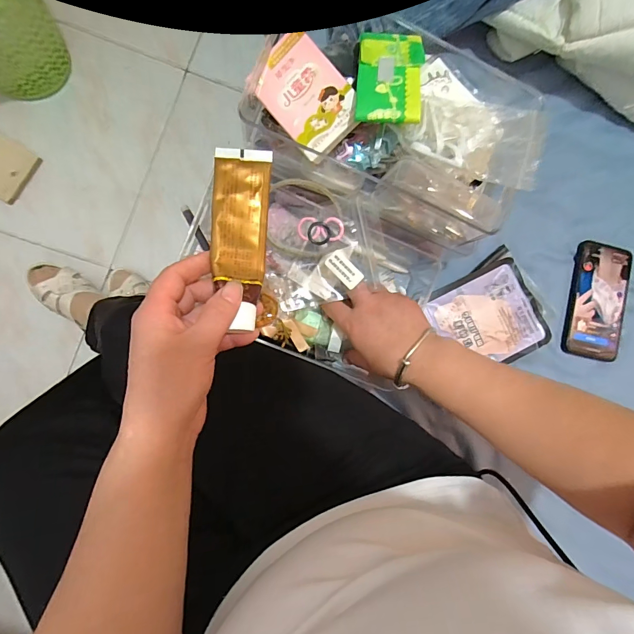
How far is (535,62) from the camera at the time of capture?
0.502m

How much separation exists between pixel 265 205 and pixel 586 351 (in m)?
0.454

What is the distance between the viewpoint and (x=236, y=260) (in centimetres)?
30.1

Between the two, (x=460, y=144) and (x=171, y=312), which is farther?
(x=460, y=144)

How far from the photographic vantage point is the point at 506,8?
1.469ft

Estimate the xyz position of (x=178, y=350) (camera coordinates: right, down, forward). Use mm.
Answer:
(-89, 21, 246)

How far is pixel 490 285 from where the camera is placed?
1.493 feet

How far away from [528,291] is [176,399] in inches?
16.57

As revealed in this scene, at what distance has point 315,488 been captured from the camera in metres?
0.336

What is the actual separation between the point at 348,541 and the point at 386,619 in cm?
9.7

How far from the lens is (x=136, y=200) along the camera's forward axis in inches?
34.35

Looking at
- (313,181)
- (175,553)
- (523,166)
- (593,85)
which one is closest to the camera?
(175,553)

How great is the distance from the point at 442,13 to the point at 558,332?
41.4cm

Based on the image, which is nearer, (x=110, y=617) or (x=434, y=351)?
(x=110, y=617)

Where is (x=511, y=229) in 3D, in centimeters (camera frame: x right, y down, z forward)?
(25.2, -11.3, 49.6)

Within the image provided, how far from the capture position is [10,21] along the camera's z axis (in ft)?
2.227

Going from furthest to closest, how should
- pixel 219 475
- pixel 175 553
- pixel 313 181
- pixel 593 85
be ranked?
pixel 593 85, pixel 313 181, pixel 219 475, pixel 175 553

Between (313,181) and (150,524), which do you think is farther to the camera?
(313,181)

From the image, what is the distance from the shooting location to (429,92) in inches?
13.52

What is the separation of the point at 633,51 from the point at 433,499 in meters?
0.512

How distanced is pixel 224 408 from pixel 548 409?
0.275 m

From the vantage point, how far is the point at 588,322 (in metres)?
0.493

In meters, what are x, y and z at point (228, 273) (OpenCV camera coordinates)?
(-0.068, -0.034, 0.298)
